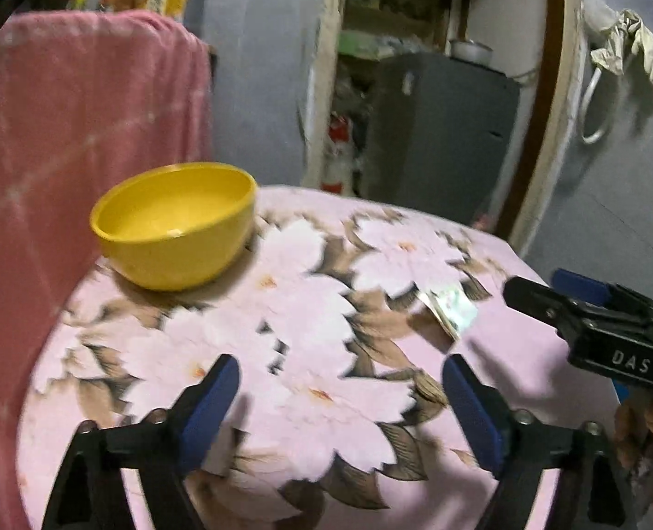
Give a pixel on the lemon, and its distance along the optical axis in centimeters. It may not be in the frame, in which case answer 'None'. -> None
Range to the spot at (309,394)? Round it. Answer in a sentence. -> The estimated depth of the spot at (309,394) from the camera is 14 cm.
How far off is the spot at (221,273) from the yellow bowl located at (175,237)? Round it. Answer in a sentence. It may not be in the frame, in which case answer 'None'. -> Going straight from the yellow bowl located at (175,237) to the spot at (221,273) covers 7 cm.
